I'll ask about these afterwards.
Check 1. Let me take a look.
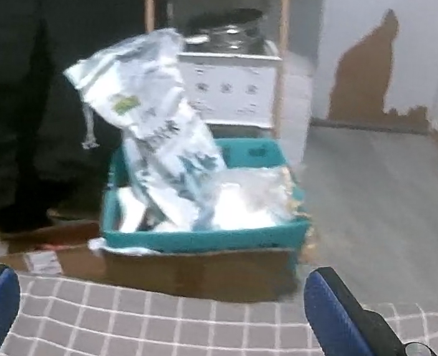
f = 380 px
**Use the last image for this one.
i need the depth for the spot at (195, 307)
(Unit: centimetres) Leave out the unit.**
45.3

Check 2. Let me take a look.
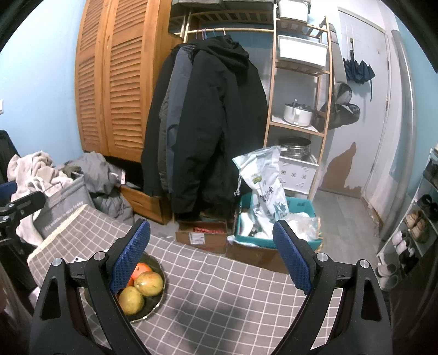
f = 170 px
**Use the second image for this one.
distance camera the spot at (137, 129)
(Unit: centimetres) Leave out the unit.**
76.3

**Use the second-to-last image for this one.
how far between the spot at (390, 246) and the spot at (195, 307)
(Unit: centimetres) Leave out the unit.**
87.4

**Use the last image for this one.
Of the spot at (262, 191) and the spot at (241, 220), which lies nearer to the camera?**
spot at (262, 191)

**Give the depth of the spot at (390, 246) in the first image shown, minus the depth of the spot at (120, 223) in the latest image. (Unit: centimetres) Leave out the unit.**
58.1

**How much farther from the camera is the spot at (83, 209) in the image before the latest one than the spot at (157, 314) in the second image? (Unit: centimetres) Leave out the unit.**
70.0

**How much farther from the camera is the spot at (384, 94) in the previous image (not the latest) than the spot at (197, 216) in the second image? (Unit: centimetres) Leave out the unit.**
70.1

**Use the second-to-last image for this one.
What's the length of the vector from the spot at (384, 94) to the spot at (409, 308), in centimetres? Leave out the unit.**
146.0

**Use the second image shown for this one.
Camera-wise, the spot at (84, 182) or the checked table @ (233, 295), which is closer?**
checked table @ (233, 295)

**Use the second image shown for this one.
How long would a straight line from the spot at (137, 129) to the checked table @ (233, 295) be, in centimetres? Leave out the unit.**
79.8

